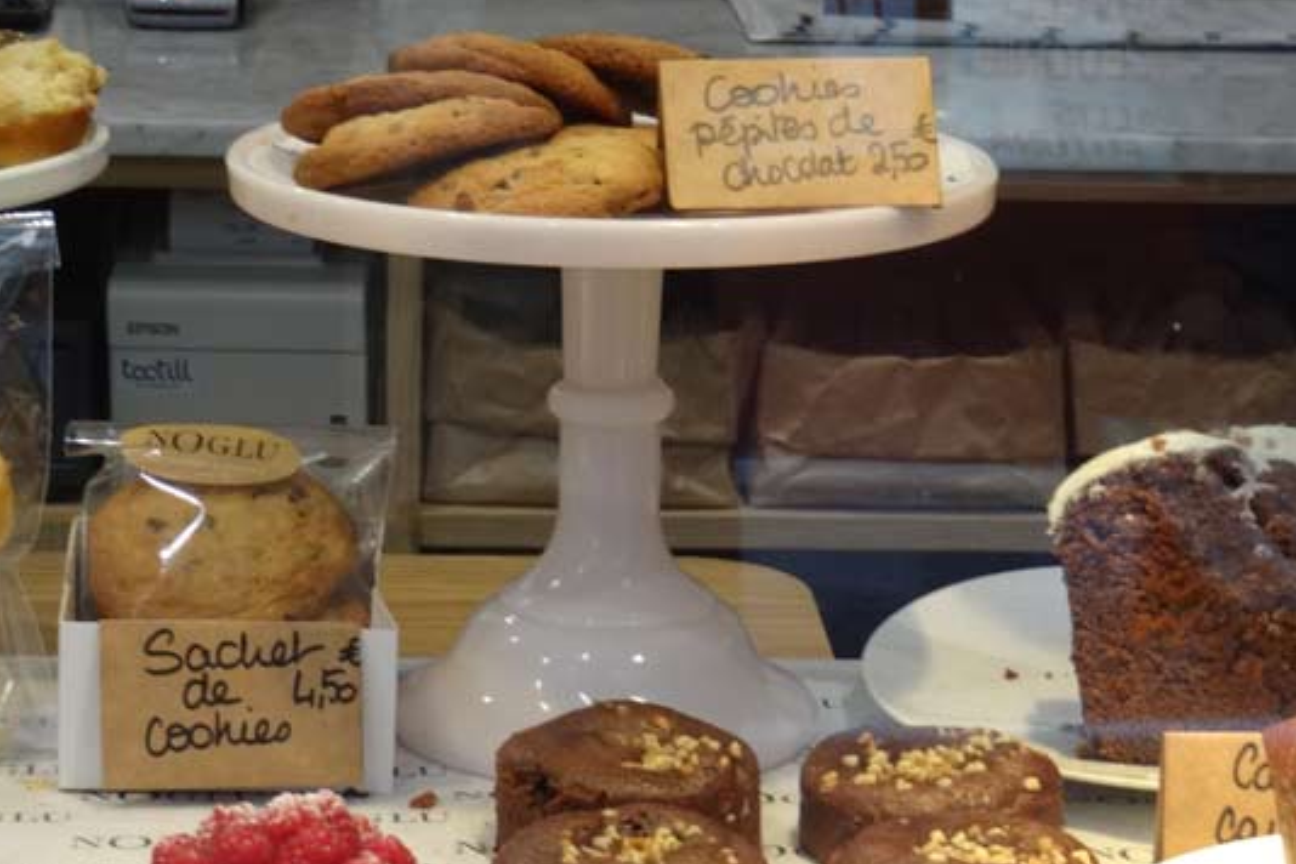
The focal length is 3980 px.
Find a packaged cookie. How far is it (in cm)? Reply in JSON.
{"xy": [229, 612], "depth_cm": 144.9}
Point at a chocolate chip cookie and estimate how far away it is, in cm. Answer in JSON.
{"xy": [396, 95], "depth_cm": 137.7}
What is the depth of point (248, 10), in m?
1.39
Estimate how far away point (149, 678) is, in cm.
144.5
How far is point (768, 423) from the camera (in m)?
1.46
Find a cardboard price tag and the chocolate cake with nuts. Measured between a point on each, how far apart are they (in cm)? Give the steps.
Cardboard price tag: at (799, 132), depth ~ 138.2 cm
Chocolate cake with nuts: at (1219, 581), depth ~ 143.9 cm
Gap across the image ~ 21.9 cm
Depth gap = 143.9 - 138.2 = 5.7 cm
Straight-line distance = sqrt(gap across the image**2 + depth gap**2) = sqrt(21.9**2 + 5.7**2) = 22.6 cm
